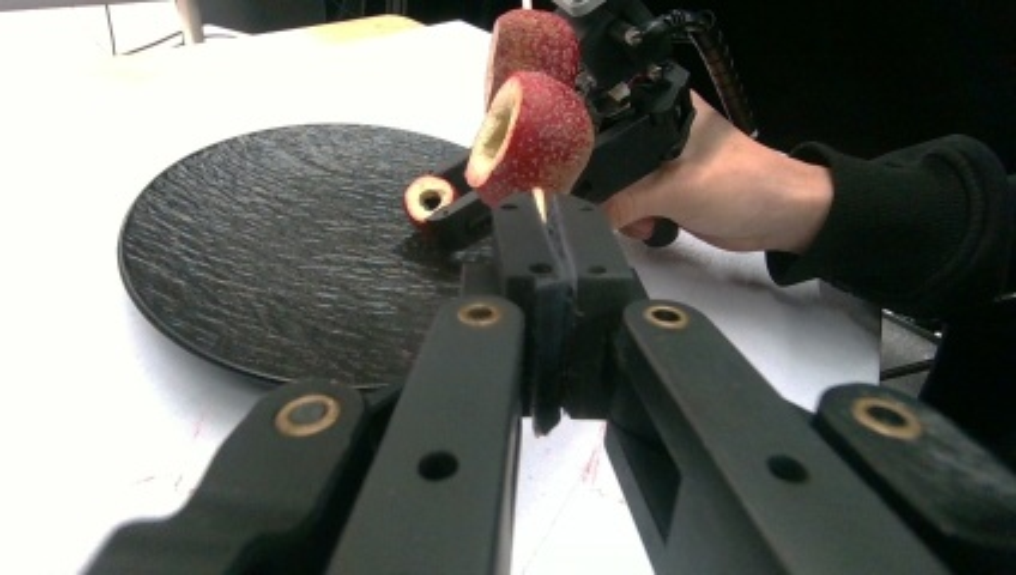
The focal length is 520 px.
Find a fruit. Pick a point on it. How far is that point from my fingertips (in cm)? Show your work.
Where the fingertips would meet: at (530, 264), depth ≈ 10.8 cm
Fruit: at (427, 195), depth ≈ 27.0 cm
Forward = object depth - fingertip depth = 27.0 - 10.8 = 16.2 cm
Right of the fingertips ≈ -4.6 cm
Down from the fingertips ≈ -4.3 cm
Total distance = sqrt(forward^2 + right^2 + down^2) = sqrt(16.2^2 + (-4.6)^2 + (-4.3)^2) = 17.4 cm
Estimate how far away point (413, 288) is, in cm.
24.9
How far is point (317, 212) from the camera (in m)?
0.277
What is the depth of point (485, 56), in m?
0.555
